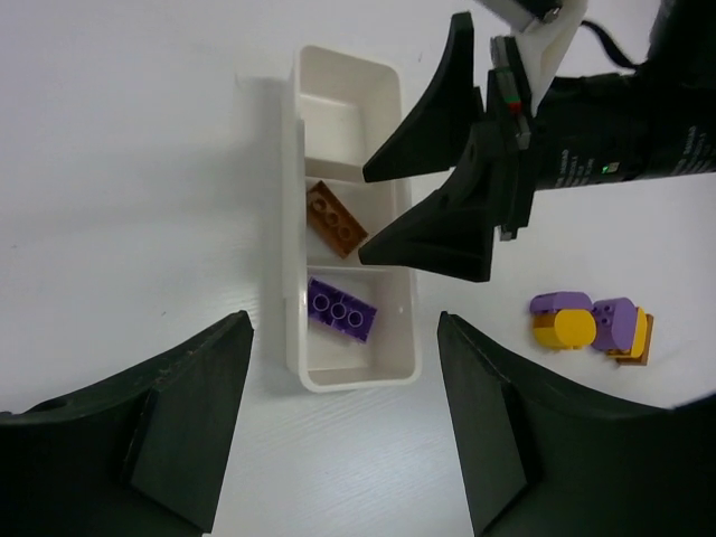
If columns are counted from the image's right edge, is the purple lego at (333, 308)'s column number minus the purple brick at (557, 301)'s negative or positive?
Positive
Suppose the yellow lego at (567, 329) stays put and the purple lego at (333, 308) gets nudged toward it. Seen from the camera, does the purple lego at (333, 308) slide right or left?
Right
